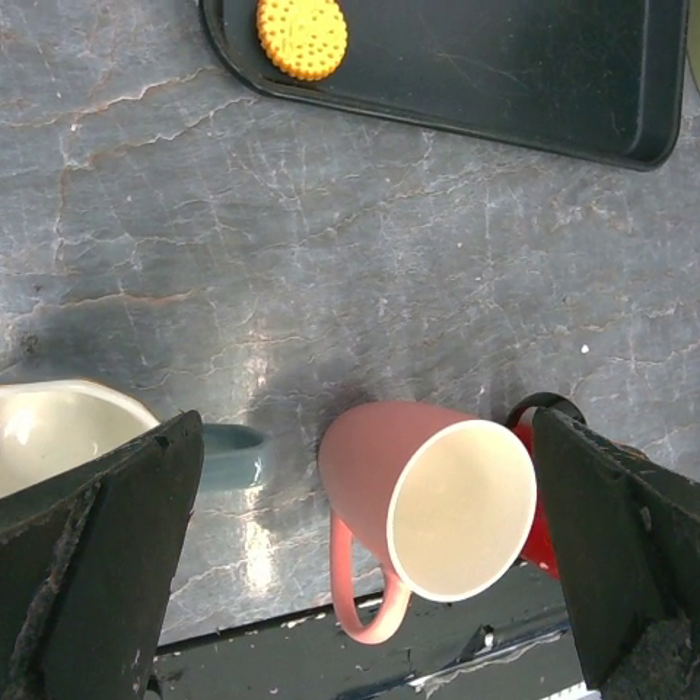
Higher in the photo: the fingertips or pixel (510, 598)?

the fingertips

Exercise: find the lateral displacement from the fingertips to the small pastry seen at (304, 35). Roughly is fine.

3 centimetres left

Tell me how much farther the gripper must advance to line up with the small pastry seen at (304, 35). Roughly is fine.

23 centimetres

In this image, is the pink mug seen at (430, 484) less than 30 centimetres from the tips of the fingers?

yep

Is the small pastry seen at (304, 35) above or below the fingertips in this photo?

above

